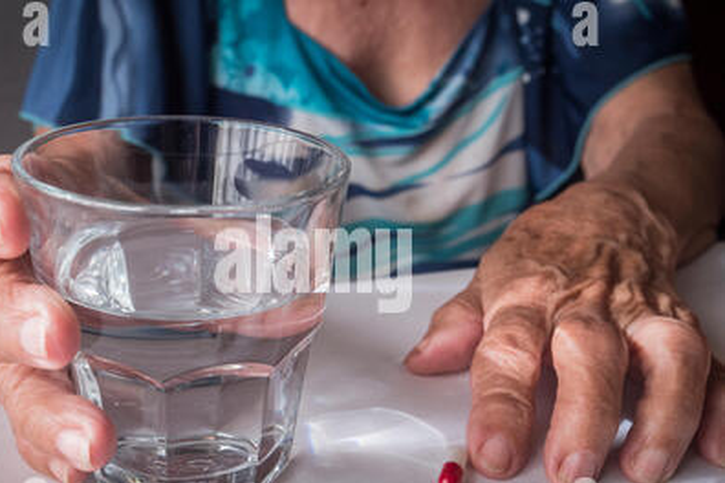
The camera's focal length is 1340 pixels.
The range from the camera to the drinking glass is 35 cm.
